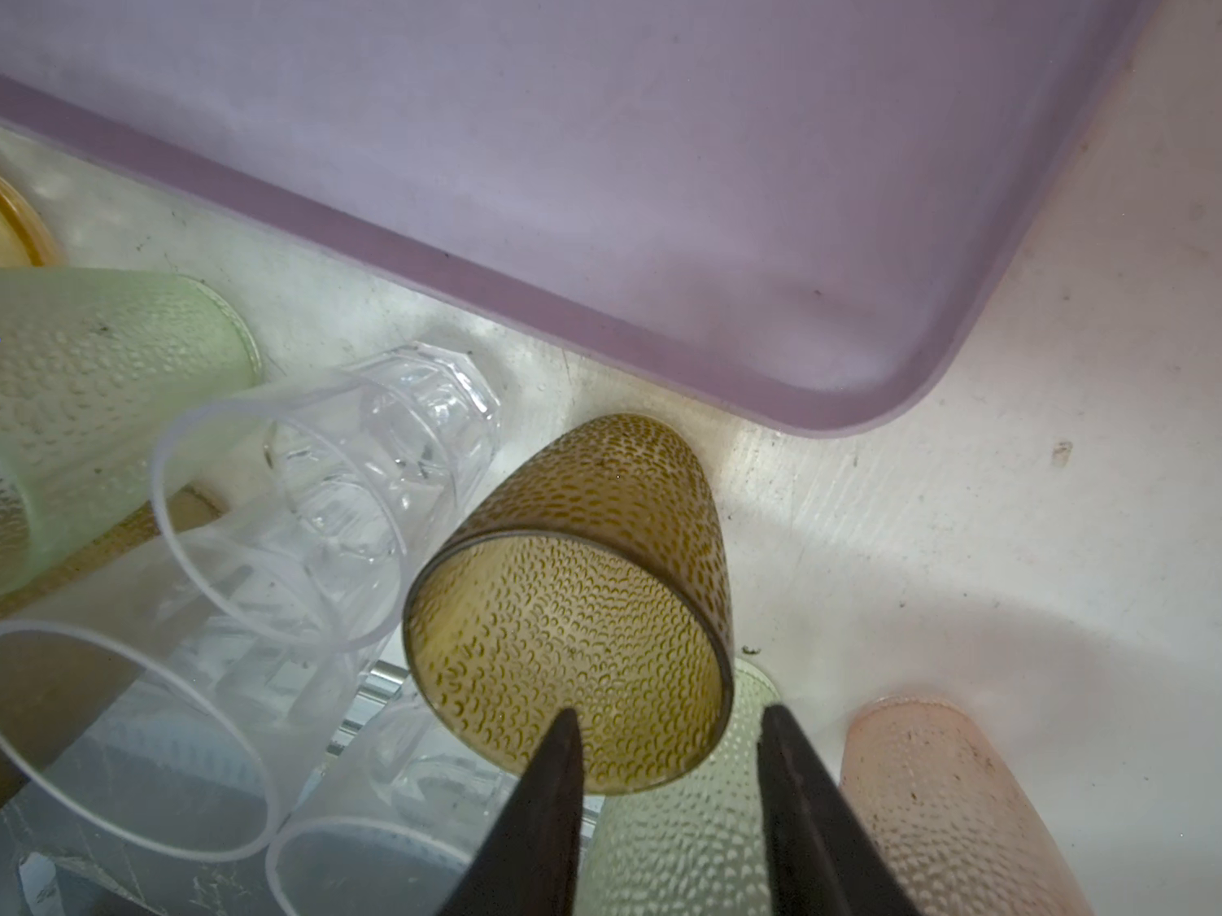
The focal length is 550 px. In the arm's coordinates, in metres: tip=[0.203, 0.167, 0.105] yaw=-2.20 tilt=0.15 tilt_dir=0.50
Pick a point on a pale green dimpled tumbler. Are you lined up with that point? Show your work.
Pale green dimpled tumbler: pixel (62, 361)
Spot straight below the gripper: (714, 469)
Error right in the picture ≈ -0.155 m
Error up in the picture ≈ 0.045 m
Picture right, in the arm's axes = (cos(yaw), sin(yaw)) = (cos(-2.20), sin(-2.20)) = (-0.589, -0.808)
Picture up, in the arm's axes = (-sin(yaw), cos(yaw)) = (0.808, -0.589)
Move = error right * picture right + error up * picture up = -0.155 * (-0.589, -0.808) + 0.045 * (0.808, -0.589) = (0.128, 0.099) m
Target = tip + move = (0.203, 0.167) + (0.128, 0.099) = (0.331, 0.266) m
Length of the move = sqrt(0.128^2 + 0.099^2) = 0.162 m
Lined up (within 0.02 m)? 0.162 >= 0.02, so no
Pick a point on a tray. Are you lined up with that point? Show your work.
Tray: pixel (713, 158)
Spot straight below the gripper: (714, 469)
Error right in the picture ≈ -0.003 m
Error up in the picture ≈ 0.089 m
Picture right, in the arm's axes = (cos(yaw), sin(yaw)) = (cos(-2.20), sin(-2.20)) = (-0.589, -0.808)
Picture up, in the arm's axes = (-sin(yaw), cos(yaw)) = (0.808, -0.589)
Move = error right * picture right + error up * picture up = -0.003 * (-0.589, -0.808) + 0.089 * (0.808, -0.589) = (0.074, -0.050) m
Target = tip + move = (0.203, 0.167) + (0.074, -0.050) = (0.277, 0.117) m
Length of the move = sqrt(0.074^2 + (-0.050)^2) = 0.089 m
Lined up (within 0.02 m)? 0.089 >= 0.02, so no
